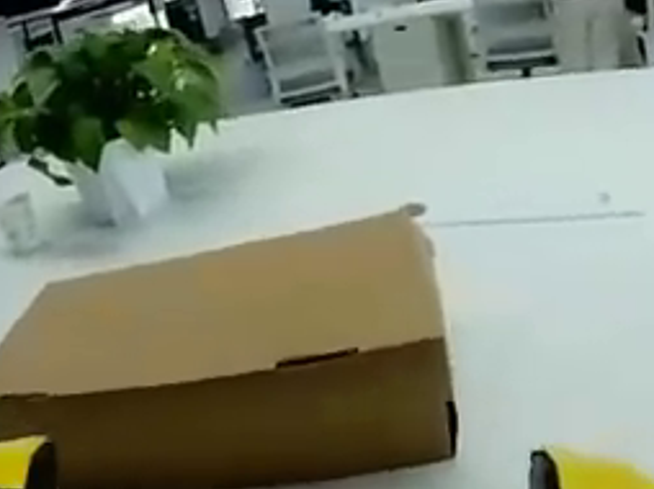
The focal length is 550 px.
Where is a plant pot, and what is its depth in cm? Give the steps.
Pixel: (124, 191)
Edges: (81, 196), (164, 167)
Size in pixels = sqrt((164 - 81)^2 + (196 - 167)^2) = 88 px
Real size: about 14.0 cm
Distance from the camera = focal length * real size / size in pixels = 550 * 14.0 / 88 = 87.5 cm
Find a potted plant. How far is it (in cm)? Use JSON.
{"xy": [96, 104], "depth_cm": 71.0}
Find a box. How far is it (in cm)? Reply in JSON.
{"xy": [269, 361], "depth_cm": 25.7}
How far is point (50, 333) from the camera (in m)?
0.343
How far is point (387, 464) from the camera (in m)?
0.273
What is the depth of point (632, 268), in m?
0.370
